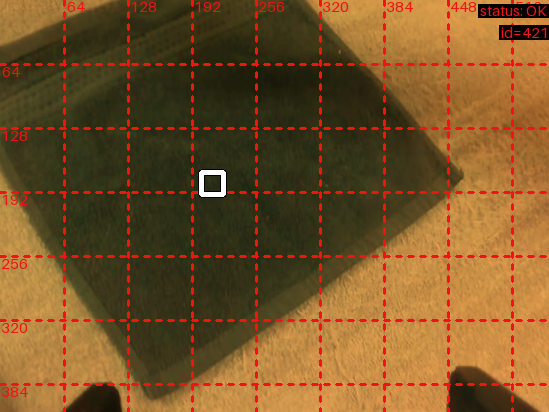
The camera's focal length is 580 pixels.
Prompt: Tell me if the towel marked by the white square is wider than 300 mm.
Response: no

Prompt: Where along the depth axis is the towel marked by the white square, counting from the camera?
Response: about 353 mm

